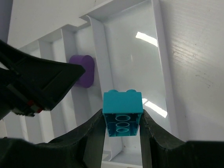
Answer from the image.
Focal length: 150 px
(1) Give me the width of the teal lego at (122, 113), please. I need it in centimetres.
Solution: 3.3 cm
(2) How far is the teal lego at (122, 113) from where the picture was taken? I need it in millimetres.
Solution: 131 mm
